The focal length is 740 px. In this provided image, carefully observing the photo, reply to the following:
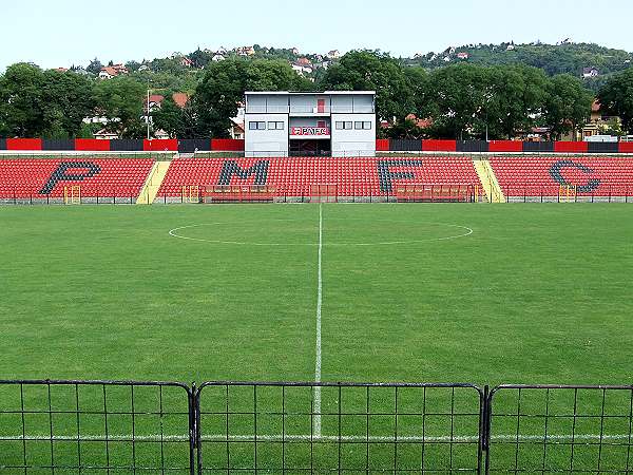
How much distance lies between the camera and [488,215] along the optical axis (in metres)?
44.6

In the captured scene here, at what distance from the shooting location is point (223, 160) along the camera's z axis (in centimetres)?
6975

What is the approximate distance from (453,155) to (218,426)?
220 feet

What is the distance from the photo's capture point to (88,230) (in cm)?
3719

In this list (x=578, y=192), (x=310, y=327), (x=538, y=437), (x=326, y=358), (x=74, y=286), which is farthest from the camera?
(x=578, y=192)

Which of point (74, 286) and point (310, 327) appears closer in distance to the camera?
point (310, 327)

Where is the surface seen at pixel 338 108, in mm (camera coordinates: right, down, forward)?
(2132, -12741, 73062)

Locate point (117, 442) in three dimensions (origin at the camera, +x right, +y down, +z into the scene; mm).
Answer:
(-2556, 2637, 9523)

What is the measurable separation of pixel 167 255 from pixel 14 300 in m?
8.67

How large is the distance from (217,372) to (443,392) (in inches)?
151

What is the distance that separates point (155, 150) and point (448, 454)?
2752 inches

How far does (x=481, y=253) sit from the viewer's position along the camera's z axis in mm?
27516

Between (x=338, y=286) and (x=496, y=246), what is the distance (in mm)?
10992

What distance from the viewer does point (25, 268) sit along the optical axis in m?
24.5

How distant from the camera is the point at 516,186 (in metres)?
63.3

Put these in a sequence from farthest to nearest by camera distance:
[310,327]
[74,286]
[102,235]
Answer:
[102,235]
[74,286]
[310,327]

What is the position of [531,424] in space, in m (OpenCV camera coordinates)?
(2.95, 2.57, 10.18)

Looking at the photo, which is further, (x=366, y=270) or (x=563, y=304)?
(x=366, y=270)

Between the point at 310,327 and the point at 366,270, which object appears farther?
the point at 366,270

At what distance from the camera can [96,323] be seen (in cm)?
1648

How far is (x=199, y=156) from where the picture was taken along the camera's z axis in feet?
252

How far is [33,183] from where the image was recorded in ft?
212

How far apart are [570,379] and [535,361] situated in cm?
113
